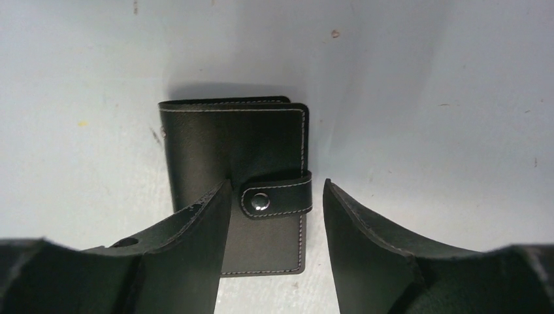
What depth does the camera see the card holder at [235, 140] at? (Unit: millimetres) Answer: 147 mm
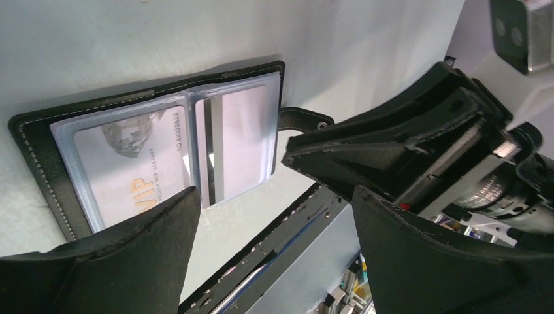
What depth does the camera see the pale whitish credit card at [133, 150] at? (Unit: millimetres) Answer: 146 mm
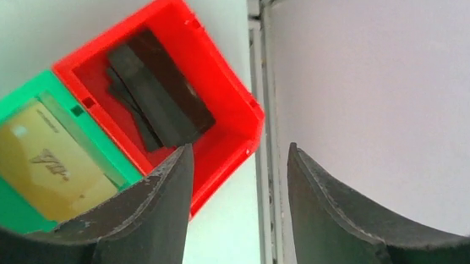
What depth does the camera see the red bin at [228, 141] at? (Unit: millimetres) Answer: 379 mm
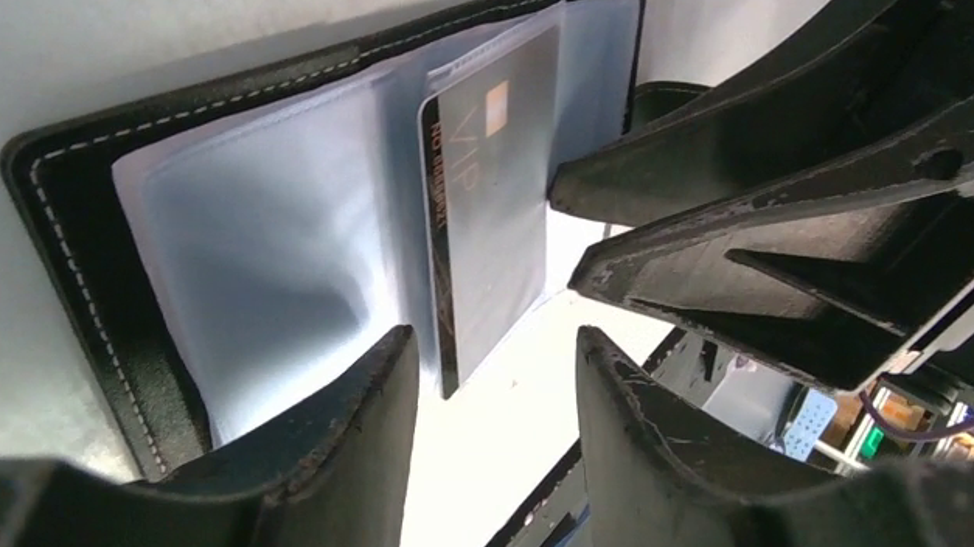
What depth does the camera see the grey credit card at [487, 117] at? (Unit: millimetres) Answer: 151 mm
